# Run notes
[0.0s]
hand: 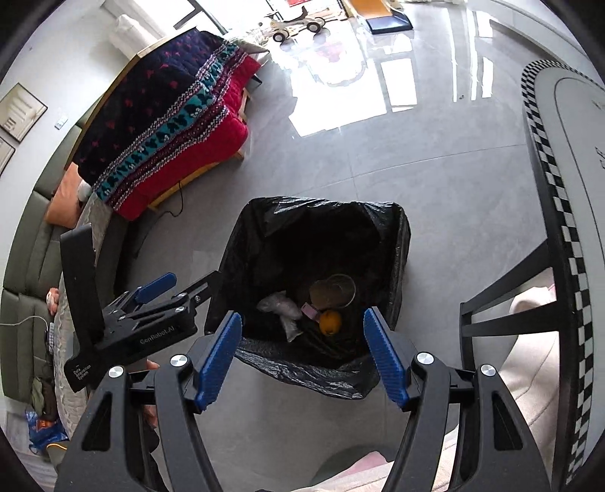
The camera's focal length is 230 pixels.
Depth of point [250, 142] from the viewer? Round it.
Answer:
Around 39 in
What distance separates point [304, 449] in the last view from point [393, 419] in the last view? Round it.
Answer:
Around 10 in
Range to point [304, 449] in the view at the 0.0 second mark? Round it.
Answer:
Around 18 in
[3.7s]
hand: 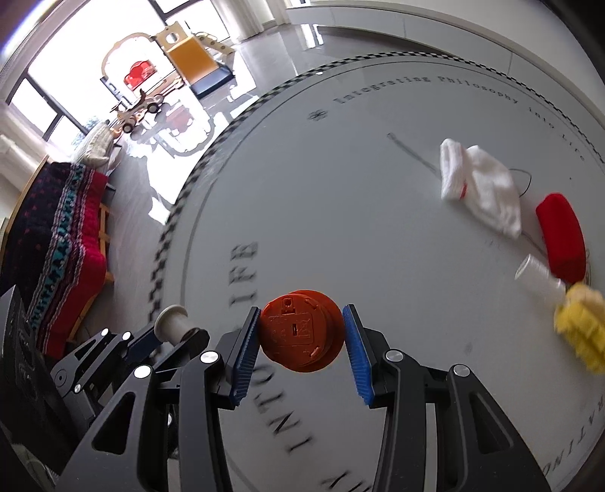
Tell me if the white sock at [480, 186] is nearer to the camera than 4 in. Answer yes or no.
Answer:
No
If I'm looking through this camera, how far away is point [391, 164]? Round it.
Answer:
Around 8 in
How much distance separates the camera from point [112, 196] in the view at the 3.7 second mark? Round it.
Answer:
Around 48 in
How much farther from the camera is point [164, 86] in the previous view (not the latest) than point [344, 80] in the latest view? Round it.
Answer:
10 in
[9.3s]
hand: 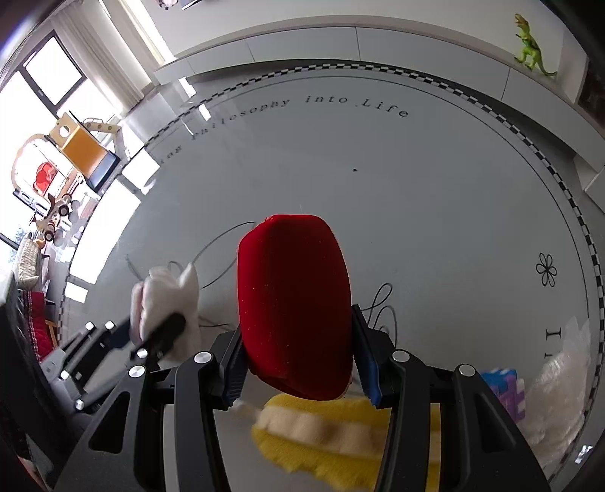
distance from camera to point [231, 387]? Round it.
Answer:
Around 3 in
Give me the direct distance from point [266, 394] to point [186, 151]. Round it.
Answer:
Around 12 in
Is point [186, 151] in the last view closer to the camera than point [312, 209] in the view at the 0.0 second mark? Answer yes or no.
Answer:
Yes
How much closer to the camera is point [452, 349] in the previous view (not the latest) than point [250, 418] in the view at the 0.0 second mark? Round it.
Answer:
16 in
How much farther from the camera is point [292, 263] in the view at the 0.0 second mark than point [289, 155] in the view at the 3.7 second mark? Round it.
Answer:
13 in
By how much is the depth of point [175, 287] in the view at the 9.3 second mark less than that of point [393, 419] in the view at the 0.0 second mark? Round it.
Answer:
10 in
